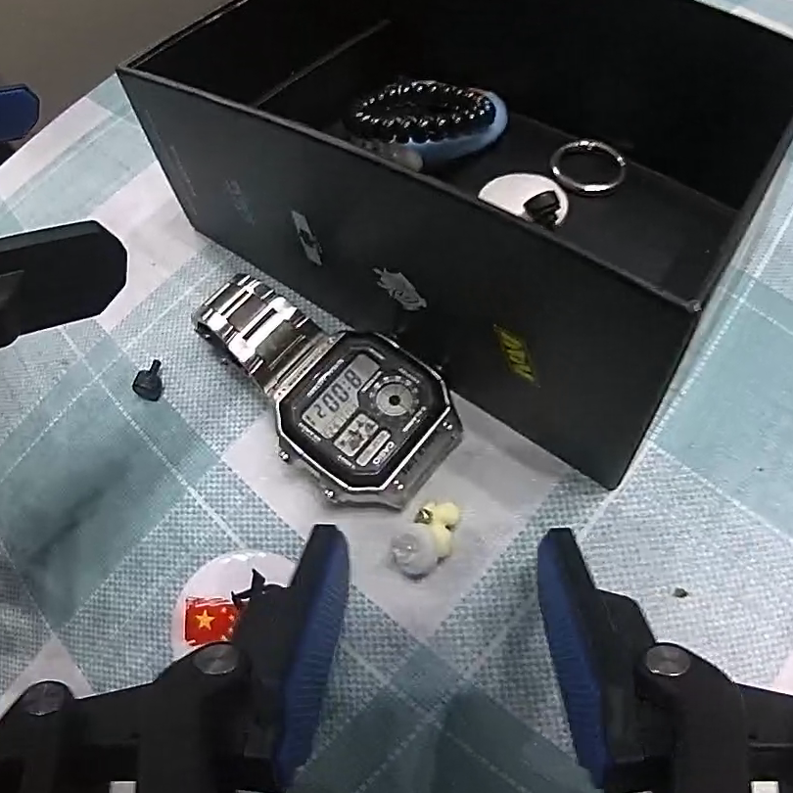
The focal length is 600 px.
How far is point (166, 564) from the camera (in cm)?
14.0
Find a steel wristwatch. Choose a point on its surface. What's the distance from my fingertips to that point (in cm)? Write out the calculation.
Where the fingertips would meet: at (451, 552), depth ≈ 12.9 cm
Steel wristwatch: at (365, 412), depth ≈ 14.3 cm
Ahead = object depth − fingertip depth = 14.3 − 12.9 = 1.4 cm
Right of the fingertips ≈ -2.0 cm
Down from the fingertips ≈ -3.0 cm
Distance = √(ahead² + right² + down²) = √(1.4² + (-2.0)² + (-3.0)²) = 3.9 cm
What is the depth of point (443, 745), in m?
0.116
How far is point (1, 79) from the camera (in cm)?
27.5
